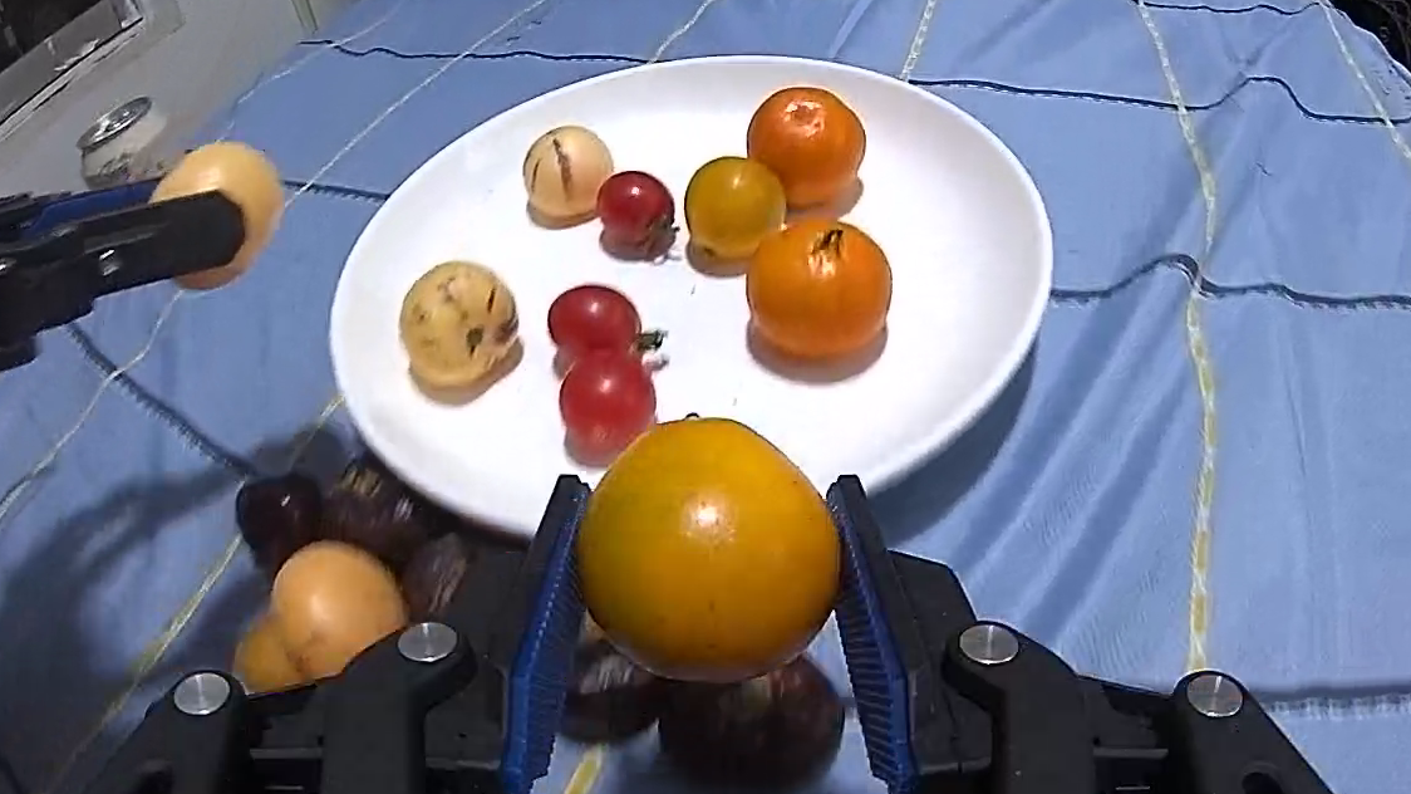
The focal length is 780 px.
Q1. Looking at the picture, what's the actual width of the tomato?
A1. about 1.5in

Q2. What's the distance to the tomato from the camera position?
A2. about 3.7in

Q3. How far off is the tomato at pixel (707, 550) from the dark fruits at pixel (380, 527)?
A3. about 6.0in

